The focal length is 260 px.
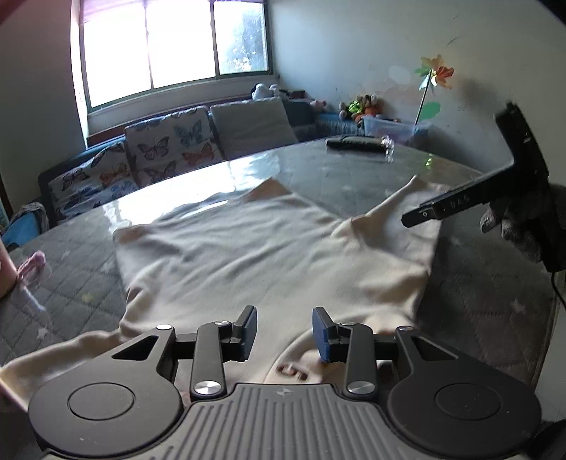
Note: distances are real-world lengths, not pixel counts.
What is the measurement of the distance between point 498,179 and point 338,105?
7.689ft

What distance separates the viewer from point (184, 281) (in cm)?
26.9

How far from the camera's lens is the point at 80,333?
20.3 centimetres

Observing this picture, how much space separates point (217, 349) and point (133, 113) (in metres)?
2.689

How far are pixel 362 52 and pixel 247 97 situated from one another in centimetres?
123.7

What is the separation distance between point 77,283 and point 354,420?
1.214 feet

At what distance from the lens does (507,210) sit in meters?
0.194

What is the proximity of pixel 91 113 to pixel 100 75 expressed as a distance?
0.443 metres

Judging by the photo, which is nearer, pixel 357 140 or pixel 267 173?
pixel 267 173

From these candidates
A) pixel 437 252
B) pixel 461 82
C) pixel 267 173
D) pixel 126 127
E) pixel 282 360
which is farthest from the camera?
pixel 126 127

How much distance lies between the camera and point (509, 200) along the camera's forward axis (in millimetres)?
185

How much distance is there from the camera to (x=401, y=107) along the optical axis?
64.48 inches

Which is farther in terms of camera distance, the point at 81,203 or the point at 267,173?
the point at 81,203

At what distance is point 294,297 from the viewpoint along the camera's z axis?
238 millimetres

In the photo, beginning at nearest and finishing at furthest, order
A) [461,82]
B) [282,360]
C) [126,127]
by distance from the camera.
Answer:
[282,360]
[461,82]
[126,127]

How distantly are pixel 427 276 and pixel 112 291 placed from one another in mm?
343

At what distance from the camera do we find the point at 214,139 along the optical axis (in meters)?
1.773

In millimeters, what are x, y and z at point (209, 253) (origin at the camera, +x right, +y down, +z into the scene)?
(-92, 7, 308)

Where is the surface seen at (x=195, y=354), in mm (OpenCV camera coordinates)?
(-29, 35, 77)

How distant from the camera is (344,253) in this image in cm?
28.5

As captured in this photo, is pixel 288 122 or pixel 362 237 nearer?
pixel 362 237

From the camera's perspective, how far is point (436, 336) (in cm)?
18.6

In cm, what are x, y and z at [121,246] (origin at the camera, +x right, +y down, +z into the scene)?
(-22.7, -0.2, 31.2)
